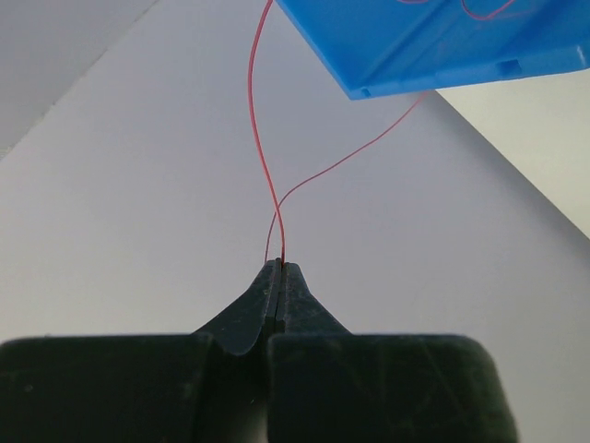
The point at (228,240) has a depth from the camera of 43.0 centimetres.
The depth at the point at (114,48) is 45.1 centimetres.
The additional distance from the camera to the point at (170,192), beyond the point at (412,71), is 22.1 centimetres.
Between the point at (336,152) and the point at (205,383), the object deeper in the scene is the point at (336,152).
As far as I can tell, the point at (86,37) is 41.4 centimetres from the camera.
